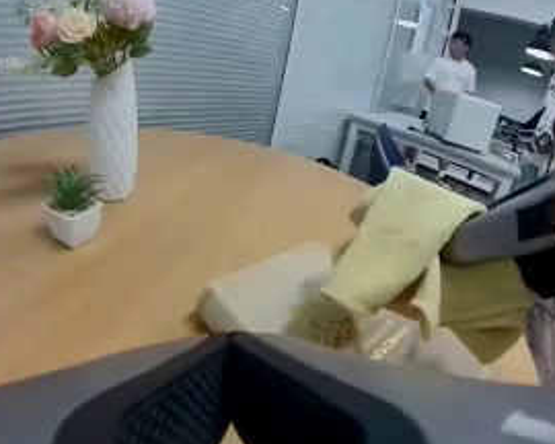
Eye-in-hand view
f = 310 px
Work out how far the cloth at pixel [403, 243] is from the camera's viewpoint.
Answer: Looks like 199 mm.
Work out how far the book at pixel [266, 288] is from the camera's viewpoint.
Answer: Looks like 268 mm.
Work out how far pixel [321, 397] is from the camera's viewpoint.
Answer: Looks like 73 mm.
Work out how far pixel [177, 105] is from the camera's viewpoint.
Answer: Looks like 897 mm.
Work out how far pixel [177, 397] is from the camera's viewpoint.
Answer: Looks like 77 mm.
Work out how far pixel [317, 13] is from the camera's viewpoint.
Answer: Looks like 1196 mm.
